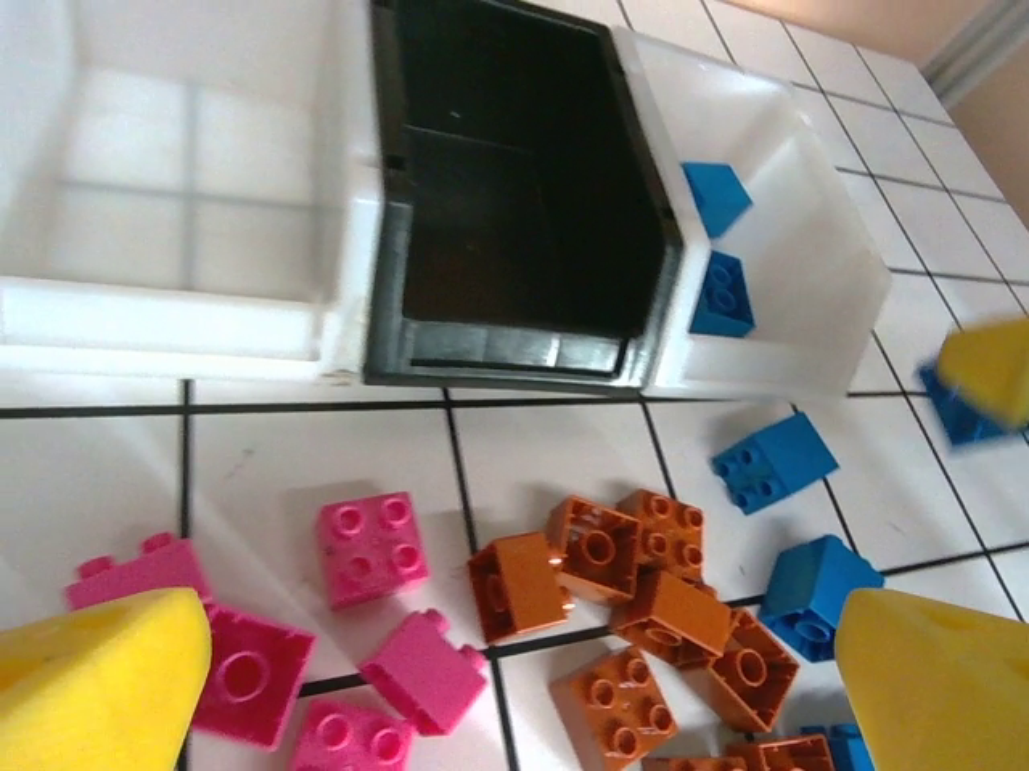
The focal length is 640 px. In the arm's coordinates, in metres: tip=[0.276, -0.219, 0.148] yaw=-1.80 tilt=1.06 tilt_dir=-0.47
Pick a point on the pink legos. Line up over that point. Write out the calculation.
Pink legos: at (373, 550)
Spot straight below the gripper: (360, 697)
Gap right in the image: about 0.000 m
Gap up in the image: about 0.045 m
Image right, in the arm's axes = (cos(yaw), sin(yaw)) = (cos(-1.80), sin(-1.80)) = (-0.227, -0.974)
Image up, in the arm's axes = (-sin(yaw), cos(yaw)) = (0.974, -0.227)
Move = gap right * image right + gap up * image up = 0.000 * (-0.227, -0.974) + 0.045 * (0.974, -0.227) = (0.044, -0.010) m
New position = tip + move = (0.276, -0.219) + (0.044, -0.010) = (0.320, -0.229) m
Length of the move = sqrt(0.044^2 + (-0.010)^2) = 0.045 m
Lined up before the move (within 0.02 m)? 0.045 >= 0.02, so no
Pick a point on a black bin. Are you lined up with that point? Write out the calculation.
Black bin: at (507, 177)
Spot straight below the gripper: (360, 697)
Gap right in the image: about 0.050 m
Gap up in the image: about 0.260 m
Image right, in the arm's axes = (cos(yaw), sin(yaw)) = (cos(-1.80), sin(-1.80)) = (-0.227, -0.974)
Image up, in the arm's axes = (-sin(yaw), cos(yaw)) = (0.974, -0.227)
Move = gap right * image right + gap up * image up = 0.050 * (-0.227, -0.974) + 0.260 * (0.974, -0.227) = (0.242, -0.108) m
New position = tip + move = (0.276, -0.219) + (0.242, -0.108) = (0.518, -0.327) m
Length of the move = sqrt(0.242^2 + (-0.108)^2) = 0.265 m
Lined up (within 0.02 m)? 0.265 >= 0.02, so no
